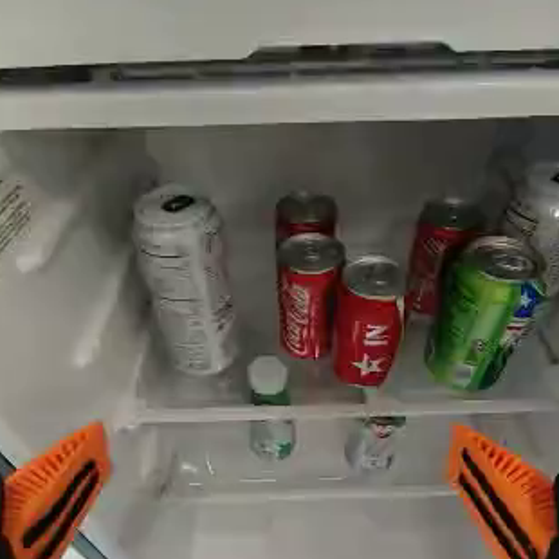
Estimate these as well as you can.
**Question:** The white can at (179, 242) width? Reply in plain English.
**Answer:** About 2 inches across.

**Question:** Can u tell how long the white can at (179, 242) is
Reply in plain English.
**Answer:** Around 6 inches long.

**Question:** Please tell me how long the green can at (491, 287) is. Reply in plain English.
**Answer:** 5 inches.

